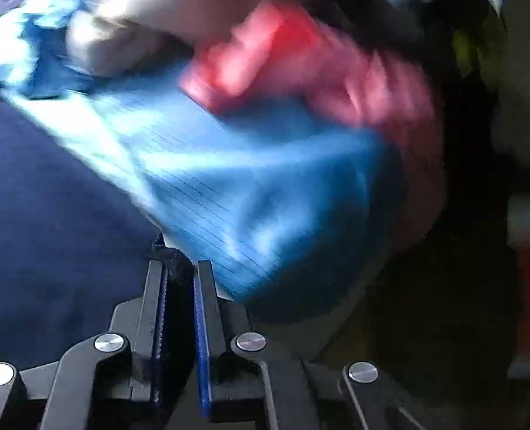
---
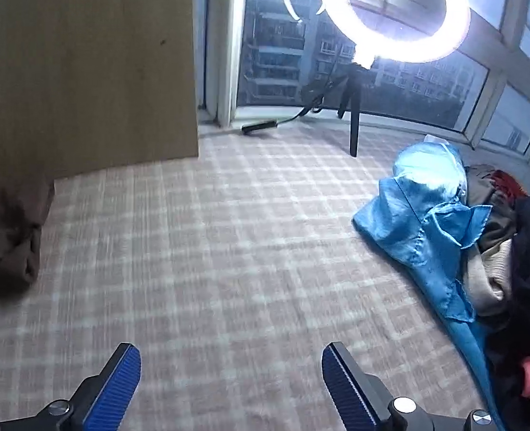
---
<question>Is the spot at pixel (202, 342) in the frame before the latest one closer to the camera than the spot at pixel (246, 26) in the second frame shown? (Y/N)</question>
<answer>Y.</answer>
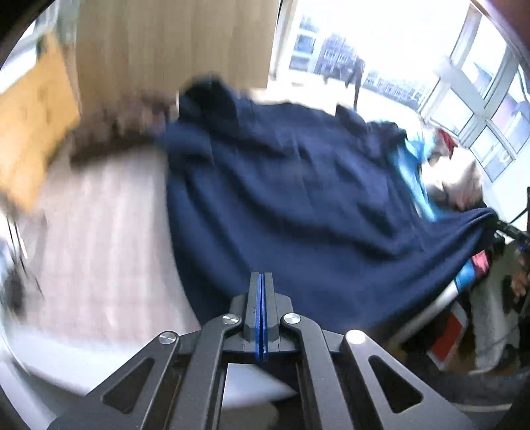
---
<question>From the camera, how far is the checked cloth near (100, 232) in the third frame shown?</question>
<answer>23.2 centimetres.</answer>
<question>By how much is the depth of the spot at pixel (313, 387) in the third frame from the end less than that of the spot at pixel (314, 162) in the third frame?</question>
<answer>26.5 centimetres.</answer>
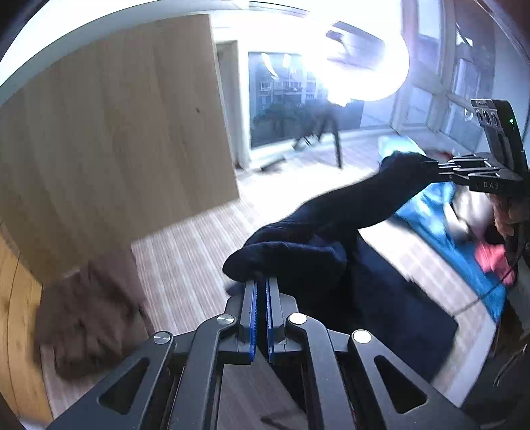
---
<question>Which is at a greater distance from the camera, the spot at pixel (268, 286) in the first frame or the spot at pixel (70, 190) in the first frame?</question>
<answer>The spot at pixel (70, 190) in the first frame.</answer>
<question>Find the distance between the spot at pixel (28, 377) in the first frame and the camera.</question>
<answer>5.9 centimetres.</answer>
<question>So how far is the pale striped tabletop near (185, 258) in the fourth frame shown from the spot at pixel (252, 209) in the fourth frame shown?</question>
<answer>15.5 centimetres.</answer>
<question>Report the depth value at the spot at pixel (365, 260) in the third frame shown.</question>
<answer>25.9 centimetres.</answer>
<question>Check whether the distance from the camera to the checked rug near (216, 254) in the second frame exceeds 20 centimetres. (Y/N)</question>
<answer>Y.</answer>
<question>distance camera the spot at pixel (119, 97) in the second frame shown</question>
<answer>37.6 centimetres.</answer>
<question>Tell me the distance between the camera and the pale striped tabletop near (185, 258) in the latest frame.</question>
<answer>30.7 centimetres.</answer>
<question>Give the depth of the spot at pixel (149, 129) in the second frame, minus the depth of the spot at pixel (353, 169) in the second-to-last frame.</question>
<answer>8.1 centimetres.</answer>
